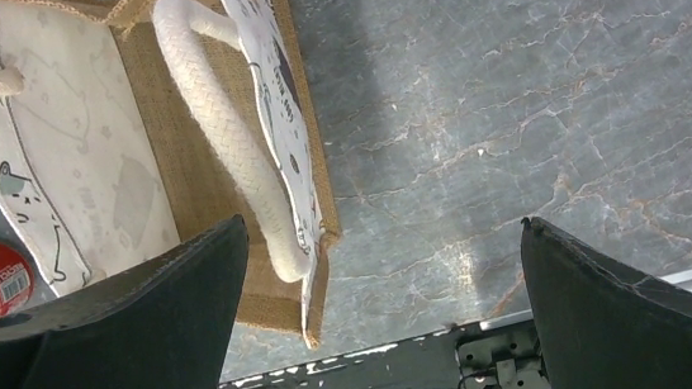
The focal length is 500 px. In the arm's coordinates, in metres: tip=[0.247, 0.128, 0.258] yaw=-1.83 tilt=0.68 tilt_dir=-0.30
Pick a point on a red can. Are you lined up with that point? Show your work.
Red can: pixel (6, 273)
Going straight down, the gripper lands at: (373, 135)
Offset right in the image ≈ -0.279 m
Offset up in the image ≈ -0.099 m
Image right, in the arm's axes = (cos(yaw), sin(yaw)) = (cos(-1.83), sin(-1.83)) = (-0.256, -0.967)
Image up, in the arm's axes = (-sin(yaw), cos(yaw)) = (0.967, -0.256)
Move = offset right × image right + offset up × image up = -0.279 × (-0.256, -0.967) + (-0.099) × (0.967, -0.256) = (-0.024, 0.295) m
New position = tip + move = (0.247, 0.128) + (-0.024, 0.295) = (0.223, 0.423) m
Distance to move = √((-0.024)² + 0.295²) = 0.296 m
Lined up (within 0.02 m)? 0.296 ≥ 0.02, so no
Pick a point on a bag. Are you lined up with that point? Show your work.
Bag: pixel (170, 178)
Going straight down, the gripper lands at: (373, 135)
Offset right in the image ≈ -0.160 m
Offset up in the image ≈ -0.032 m
Image right, in the arm's axes = (cos(yaw), sin(yaw)) = (cos(-1.83), sin(-1.83)) = (-0.256, -0.967)
Image up, in the arm's axes = (-sin(yaw), cos(yaw)) = (0.967, -0.256)
Move = offset right × image right + offset up × image up = -0.160 × (-0.256, -0.967) + (-0.032) × (0.967, -0.256) = (0.010, 0.163) m
New position = tip + move = (0.247, 0.128) + (0.010, 0.163) = (0.257, 0.291) m
Distance to move = √(0.010² + 0.163²) = 0.163 m
Lined up (within 0.02 m)? 0.163 ≥ 0.02, so no
